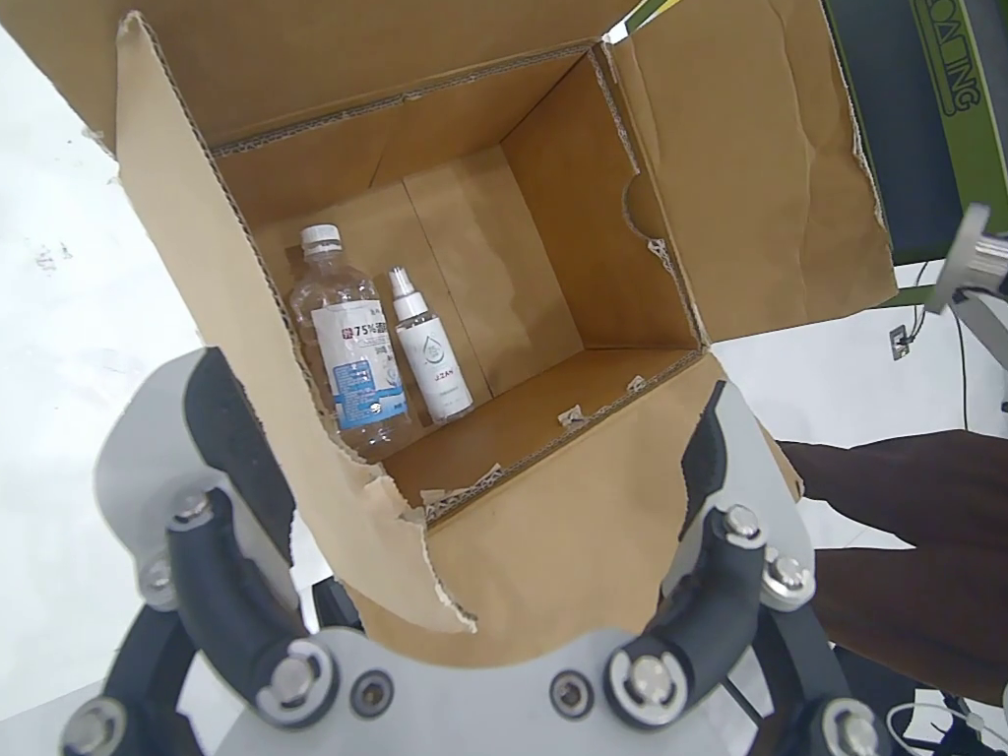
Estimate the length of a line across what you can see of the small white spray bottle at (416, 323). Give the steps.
Real size ~ 14.0 cm
Edge pixels: (394, 268), (455, 418)
Size in pixels = sqrt((455 - 394)**2 + (418 - 268)**2) = 162 px
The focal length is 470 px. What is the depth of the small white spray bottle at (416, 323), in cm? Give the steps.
Distance from the camera = focal length * real size / size in pixels = 470 * 14.0 / 162 = 40.6 cm
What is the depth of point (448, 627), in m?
0.170
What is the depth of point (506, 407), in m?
0.416
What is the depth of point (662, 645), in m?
0.063
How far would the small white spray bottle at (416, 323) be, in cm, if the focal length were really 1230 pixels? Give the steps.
Distance from the camera = focal length * real size / size in pixels = 1230 * 14.0 / 162 = 106.3 cm
